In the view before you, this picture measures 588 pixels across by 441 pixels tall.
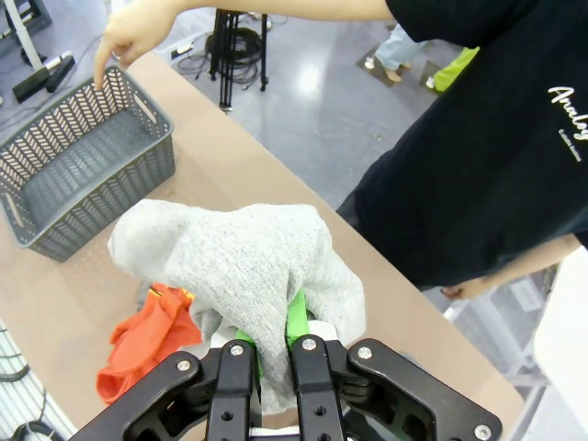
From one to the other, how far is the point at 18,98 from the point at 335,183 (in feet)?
6.620

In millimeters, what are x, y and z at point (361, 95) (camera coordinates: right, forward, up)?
(415, 1912, 821)

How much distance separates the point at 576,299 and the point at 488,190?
1.995ft

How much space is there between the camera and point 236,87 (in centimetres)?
176.9

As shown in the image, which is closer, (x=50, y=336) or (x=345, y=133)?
(x=50, y=336)

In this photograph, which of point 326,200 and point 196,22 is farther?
point 196,22

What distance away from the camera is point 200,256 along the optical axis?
0.119m

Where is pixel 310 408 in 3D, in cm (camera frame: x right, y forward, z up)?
(0.4, 7.5, -4.4)

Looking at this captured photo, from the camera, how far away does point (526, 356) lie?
1439 mm

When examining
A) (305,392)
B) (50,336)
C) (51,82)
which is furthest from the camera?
(51,82)

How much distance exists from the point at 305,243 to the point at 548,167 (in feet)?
1.186

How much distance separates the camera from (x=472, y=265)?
0.528 meters

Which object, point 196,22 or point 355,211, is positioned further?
point 196,22

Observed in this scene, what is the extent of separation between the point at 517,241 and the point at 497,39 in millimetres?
284

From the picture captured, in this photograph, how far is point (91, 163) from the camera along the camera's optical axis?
0.549 m

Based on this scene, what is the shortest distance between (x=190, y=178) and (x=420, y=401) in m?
0.563

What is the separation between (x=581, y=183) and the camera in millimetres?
288

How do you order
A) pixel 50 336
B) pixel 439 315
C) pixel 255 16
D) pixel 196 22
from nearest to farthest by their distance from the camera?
pixel 50 336
pixel 439 315
pixel 196 22
pixel 255 16

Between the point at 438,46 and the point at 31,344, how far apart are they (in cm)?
303.9

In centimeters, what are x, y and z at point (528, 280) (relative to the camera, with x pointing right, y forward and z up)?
(129.9, 151.6, -28.4)

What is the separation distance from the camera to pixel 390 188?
599 mm

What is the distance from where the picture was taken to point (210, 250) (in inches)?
4.71

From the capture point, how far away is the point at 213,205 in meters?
0.567
